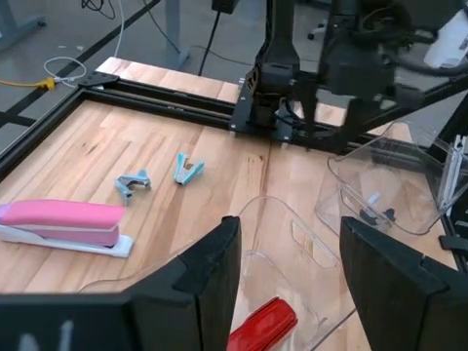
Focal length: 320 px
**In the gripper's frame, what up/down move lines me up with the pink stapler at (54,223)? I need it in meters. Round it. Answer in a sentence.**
The TCP, moving up or down in the end effector's frame to center on the pink stapler at (54,223), needs to go 0.12 m down.

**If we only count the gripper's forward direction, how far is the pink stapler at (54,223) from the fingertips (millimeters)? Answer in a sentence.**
Counting only the direction the gripper points, the pink stapler at (54,223) is ahead of the jaw tips by 233 mm.

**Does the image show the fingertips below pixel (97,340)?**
No.

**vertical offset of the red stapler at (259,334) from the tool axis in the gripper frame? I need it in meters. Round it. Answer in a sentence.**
In the end effector's frame, the vertical correction needed to align with the red stapler at (259,334) is 0.22 m down.

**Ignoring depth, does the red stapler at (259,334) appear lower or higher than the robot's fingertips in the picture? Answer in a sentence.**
In the picture, the red stapler at (259,334) appears lower than the robot's fingertips.

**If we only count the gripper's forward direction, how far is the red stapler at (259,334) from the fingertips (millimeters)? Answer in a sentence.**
Counting only the direction the gripper points, the red stapler at (259,334) is ahead of the jaw tips by 161 mm.

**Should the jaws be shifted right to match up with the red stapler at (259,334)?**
no

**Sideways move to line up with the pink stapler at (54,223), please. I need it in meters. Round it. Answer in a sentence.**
Laterally, the pink stapler at (54,223) lies away from the gripper tips by 0.26 m to the left.

